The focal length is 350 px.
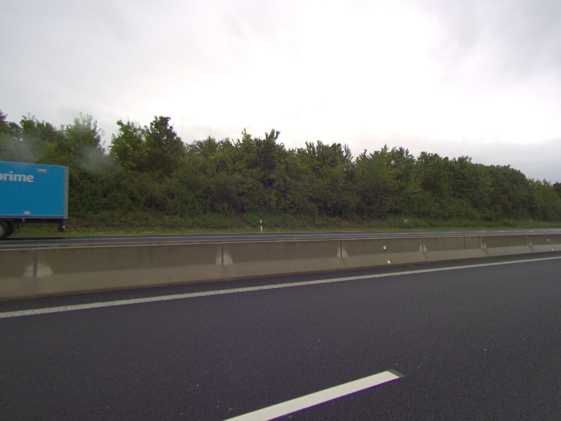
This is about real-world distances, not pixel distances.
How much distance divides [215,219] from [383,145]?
32211 millimetres

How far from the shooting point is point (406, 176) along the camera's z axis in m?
56.4

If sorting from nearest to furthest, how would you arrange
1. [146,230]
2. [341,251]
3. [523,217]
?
[341,251]
[146,230]
[523,217]

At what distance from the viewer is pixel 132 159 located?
1282 inches

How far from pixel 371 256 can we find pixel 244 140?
31.3 metres

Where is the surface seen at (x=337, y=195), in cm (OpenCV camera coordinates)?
(694, -171, 4229)

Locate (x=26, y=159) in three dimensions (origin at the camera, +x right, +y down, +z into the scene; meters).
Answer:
(-20.19, -3.85, 26.71)

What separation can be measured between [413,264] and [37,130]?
31.9m

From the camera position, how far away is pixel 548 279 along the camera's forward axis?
337 inches

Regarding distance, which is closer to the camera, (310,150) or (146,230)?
(146,230)

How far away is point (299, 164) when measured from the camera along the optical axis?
44.9m

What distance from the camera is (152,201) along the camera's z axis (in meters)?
30.0

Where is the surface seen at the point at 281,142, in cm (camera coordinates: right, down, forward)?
(3, -794, 4202)

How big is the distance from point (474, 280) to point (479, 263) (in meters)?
3.17

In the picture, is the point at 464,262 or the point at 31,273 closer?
the point at 31,273

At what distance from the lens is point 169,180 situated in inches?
1282

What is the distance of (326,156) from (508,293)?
135 feet

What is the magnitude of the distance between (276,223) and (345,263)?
26000mm

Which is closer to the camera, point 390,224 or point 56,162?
point 56,162

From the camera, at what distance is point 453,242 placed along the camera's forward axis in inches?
490

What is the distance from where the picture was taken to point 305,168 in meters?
46.5

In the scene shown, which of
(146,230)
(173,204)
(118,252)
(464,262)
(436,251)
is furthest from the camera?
(173,204)

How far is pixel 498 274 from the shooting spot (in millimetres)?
8993
